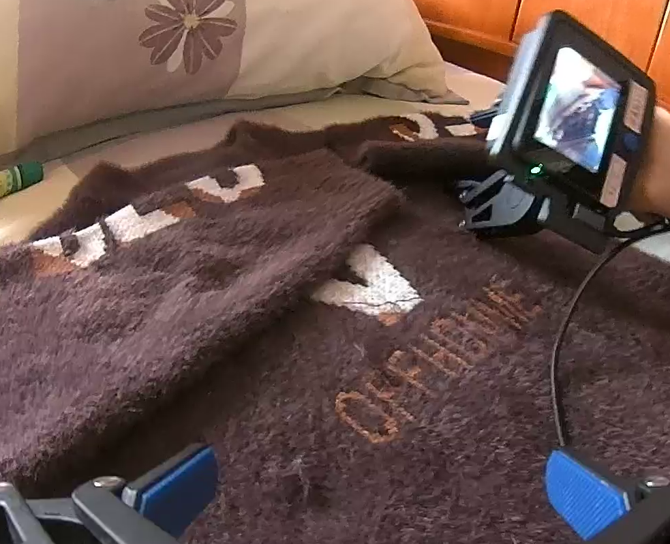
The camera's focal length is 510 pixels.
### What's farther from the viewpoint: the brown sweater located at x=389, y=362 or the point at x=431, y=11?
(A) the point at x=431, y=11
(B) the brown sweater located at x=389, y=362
A

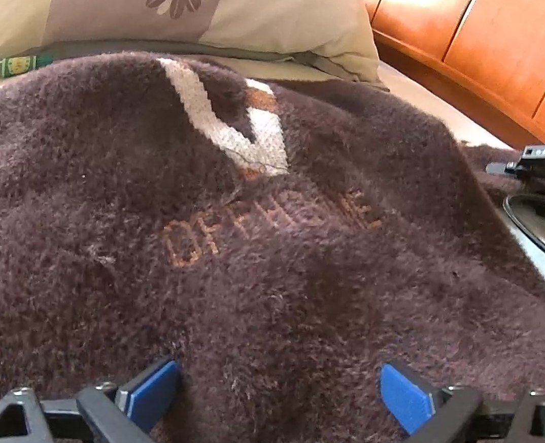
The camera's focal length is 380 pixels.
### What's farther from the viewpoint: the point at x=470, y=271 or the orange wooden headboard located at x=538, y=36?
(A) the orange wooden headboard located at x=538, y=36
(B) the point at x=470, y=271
A

